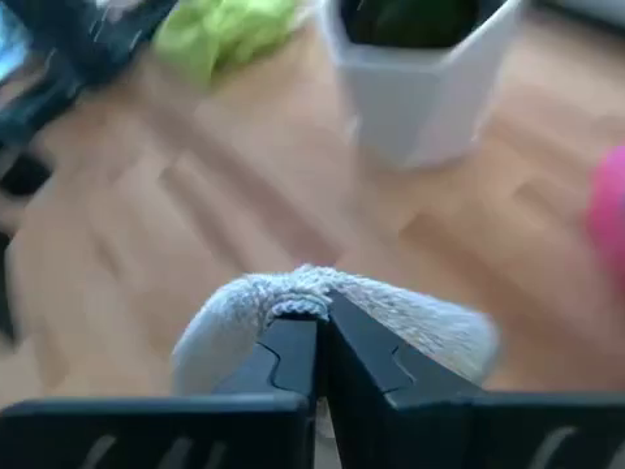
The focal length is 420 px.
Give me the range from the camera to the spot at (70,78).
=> 57 cm from the camera.
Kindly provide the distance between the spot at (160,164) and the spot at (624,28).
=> My estimate is 50 cm.
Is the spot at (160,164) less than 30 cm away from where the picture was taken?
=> No.
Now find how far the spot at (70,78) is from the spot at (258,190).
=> About 35 cm, straight-line.
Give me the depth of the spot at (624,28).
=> It's 43 cm away.
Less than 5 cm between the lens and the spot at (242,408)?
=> Yes.
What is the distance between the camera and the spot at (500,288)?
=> I'd estimate 35 cm.
